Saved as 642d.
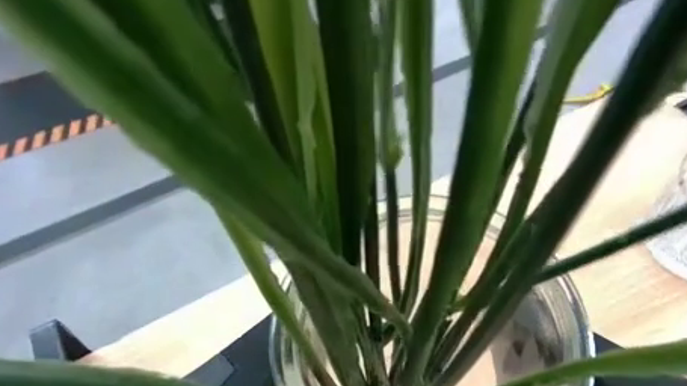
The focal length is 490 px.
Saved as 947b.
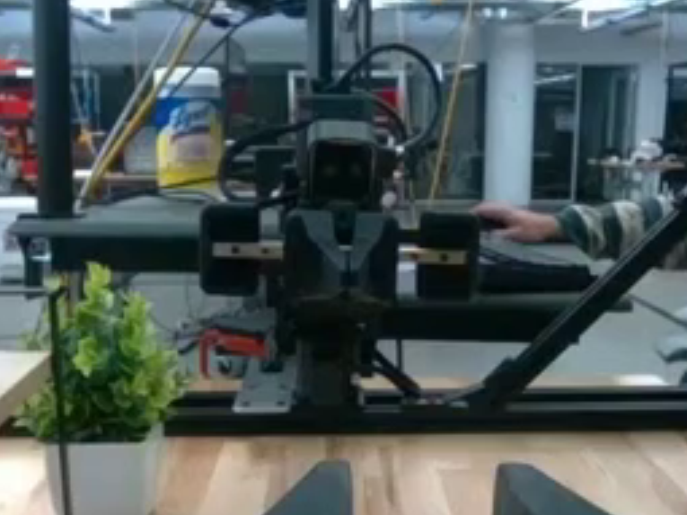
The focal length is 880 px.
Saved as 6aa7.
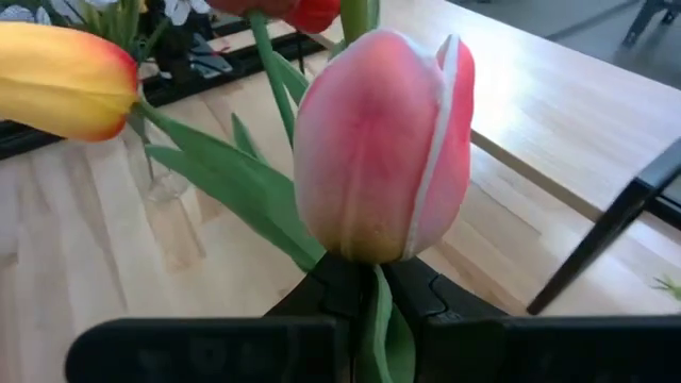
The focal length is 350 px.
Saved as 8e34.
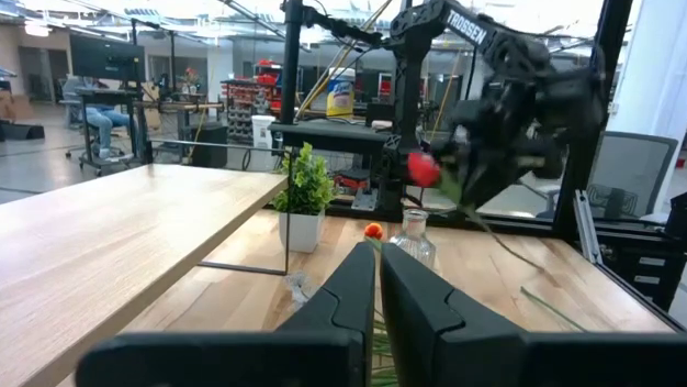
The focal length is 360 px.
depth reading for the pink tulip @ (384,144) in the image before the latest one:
8 centimeters.
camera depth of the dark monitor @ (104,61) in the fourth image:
337 centimeters.
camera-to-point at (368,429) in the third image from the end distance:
78 centimeters.
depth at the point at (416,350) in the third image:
6 centimeters.
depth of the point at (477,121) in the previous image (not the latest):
29 centimeters.
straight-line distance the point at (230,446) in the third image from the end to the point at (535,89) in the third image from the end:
390 centimeters.
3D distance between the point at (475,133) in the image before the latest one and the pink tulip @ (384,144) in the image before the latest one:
24 centimeters.
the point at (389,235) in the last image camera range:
71 centimeters.
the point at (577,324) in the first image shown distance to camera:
8 centimeters.
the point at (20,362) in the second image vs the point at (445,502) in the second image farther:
The point at (445,502) in the second image.
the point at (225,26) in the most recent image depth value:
407 centimeters.
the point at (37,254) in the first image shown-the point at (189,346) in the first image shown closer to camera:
The point at (189,346) in the first image shown.
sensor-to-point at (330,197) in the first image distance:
7 centimeters.
